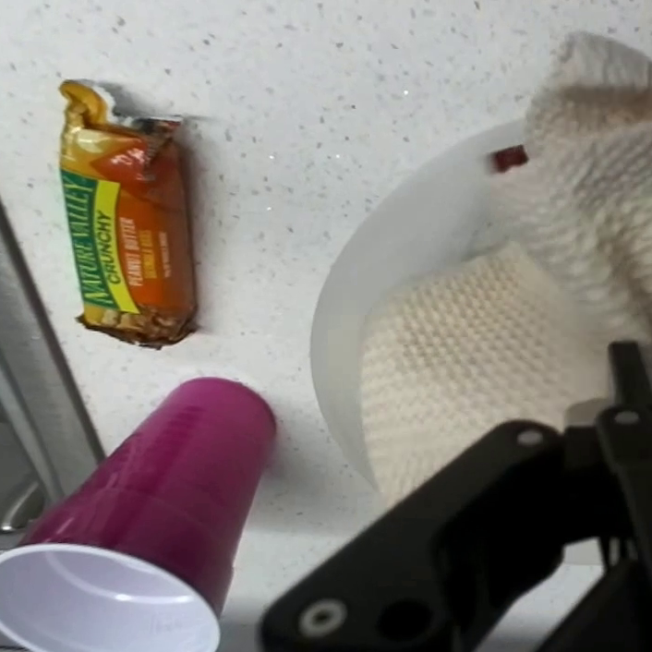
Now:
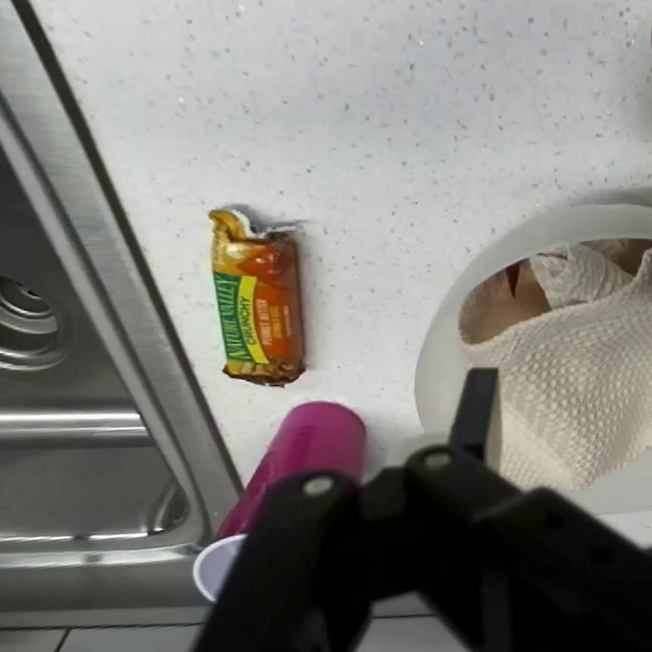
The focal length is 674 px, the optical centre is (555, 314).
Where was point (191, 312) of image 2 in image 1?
[45, 235]
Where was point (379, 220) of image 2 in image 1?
[301, 127]
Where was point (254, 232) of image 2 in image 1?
[117, 116]
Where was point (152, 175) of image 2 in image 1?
out of view
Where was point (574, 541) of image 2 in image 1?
on the gripper
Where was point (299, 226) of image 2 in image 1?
[191, 124]
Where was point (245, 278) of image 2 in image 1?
[103, 184]
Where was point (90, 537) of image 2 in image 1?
out of view
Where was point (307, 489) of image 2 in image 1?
on the gripper
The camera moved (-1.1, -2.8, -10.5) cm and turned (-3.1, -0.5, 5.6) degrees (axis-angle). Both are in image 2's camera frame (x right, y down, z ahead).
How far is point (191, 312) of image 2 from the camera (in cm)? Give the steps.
In image 1: (45, 235)
Lens distortion: small
Without the rotation = (45, 235) rotated by (3.1, 0.5, -5.6) degrees = (44, 248)
Shift in x = 44 − 191 = -147 px
Pixels from centre = 44 − 555 = -511 px
Depth = (focal length × move right − pixels from centre × move ahead) / shift = (674 × (-1.1) − (-511) × (-10.5)) / (-147) = (-741.4 − 5365.5) / (-147) = -6106.9 / (-147) = 41.5 cm
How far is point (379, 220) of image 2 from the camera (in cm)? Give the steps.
In image 1: (301, 127)
Lens distortion: small
Without the rotation = (301, 127) rotated by (3.1, 0.5, -5.6) degrees = (285, 114)
Shift in y = 114 − 220 = -106 px
Pixels from centre = 114 − 314 = -200 px
Depth = (focal length × move down − pixels from centre × move ahead) / shift = (674 × (-2.8) − (-200) × (-10.5)) / (-106) = (-1887.2 − 2100) / (-106) = -3987.2 / (-106) = 37.6 cm
